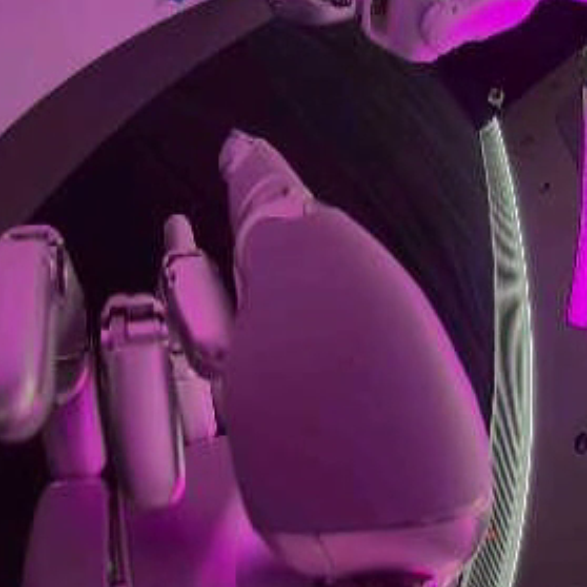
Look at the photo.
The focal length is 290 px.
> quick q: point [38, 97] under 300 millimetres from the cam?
Yes
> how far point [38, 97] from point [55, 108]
They're about 30 millimetres apart.
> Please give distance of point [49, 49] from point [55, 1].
Approximately 32 millimetres.
